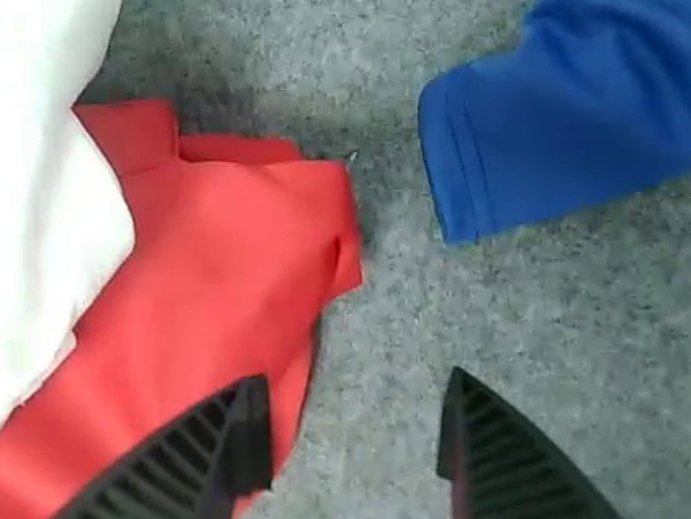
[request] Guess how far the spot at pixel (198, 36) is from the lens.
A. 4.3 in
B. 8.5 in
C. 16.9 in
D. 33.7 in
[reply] B.
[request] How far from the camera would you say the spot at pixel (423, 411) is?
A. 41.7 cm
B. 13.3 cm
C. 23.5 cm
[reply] C.
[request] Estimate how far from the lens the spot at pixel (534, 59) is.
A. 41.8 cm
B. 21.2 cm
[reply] B.
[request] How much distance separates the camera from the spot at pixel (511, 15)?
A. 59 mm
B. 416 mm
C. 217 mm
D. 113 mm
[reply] C.
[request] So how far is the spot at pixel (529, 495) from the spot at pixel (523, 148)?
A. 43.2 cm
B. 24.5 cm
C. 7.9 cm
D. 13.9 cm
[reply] D.
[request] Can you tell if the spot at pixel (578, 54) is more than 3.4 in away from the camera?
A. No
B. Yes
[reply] B.
